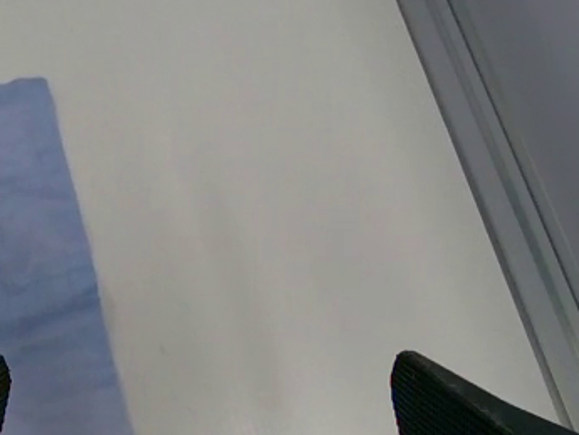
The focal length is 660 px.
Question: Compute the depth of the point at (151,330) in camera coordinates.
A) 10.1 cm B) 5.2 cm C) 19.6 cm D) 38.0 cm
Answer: D)

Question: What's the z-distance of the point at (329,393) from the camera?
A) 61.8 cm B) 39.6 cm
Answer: B)

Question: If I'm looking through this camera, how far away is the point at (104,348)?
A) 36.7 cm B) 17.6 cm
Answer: A)

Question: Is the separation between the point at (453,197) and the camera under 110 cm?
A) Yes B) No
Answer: A)

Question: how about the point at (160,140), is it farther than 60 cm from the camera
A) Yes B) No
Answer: B)

